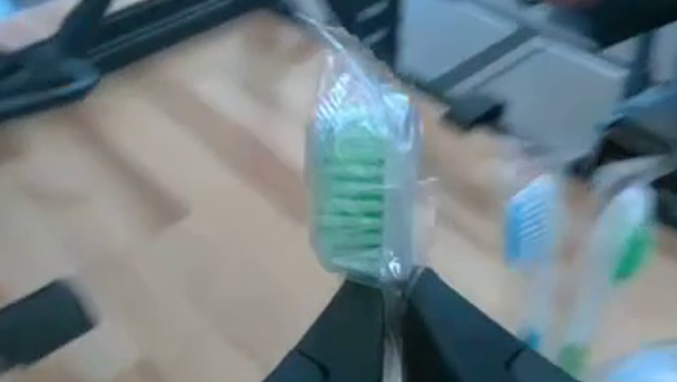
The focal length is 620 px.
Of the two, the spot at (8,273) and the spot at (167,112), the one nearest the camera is the spot at (8,273).
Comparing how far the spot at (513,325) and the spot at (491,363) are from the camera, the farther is the spot at (513,325).
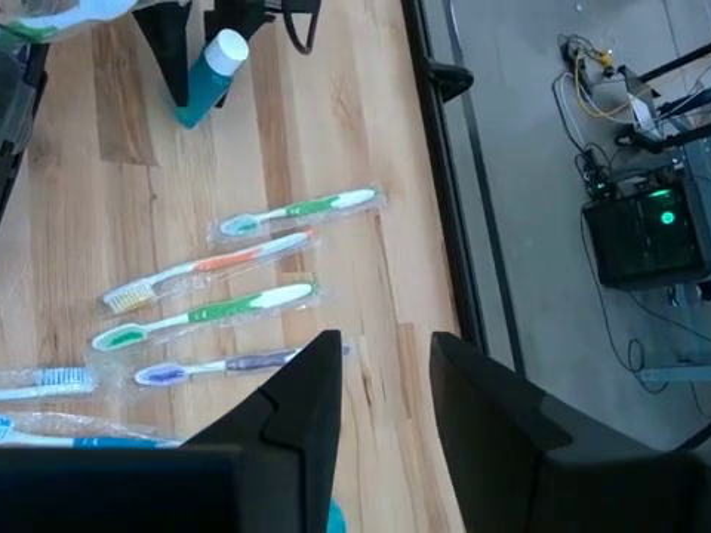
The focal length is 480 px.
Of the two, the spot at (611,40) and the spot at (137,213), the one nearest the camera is the spot at (137,213).
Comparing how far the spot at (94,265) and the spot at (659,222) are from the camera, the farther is the spot at (659,222).
